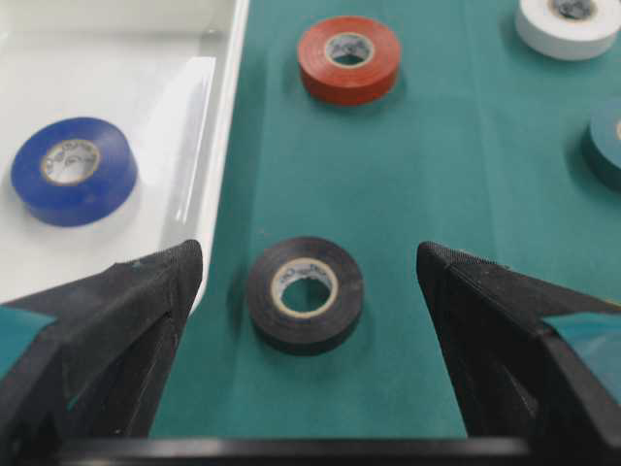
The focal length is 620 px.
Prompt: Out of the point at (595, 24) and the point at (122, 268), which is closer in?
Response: The point at (122, 268).

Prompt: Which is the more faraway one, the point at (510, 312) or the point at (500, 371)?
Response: The point at (500, 371).

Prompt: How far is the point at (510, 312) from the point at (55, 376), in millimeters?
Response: 75mm.

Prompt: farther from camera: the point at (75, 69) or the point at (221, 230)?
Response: The point at (75, 69).

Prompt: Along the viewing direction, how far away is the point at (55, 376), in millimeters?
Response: 89mm.

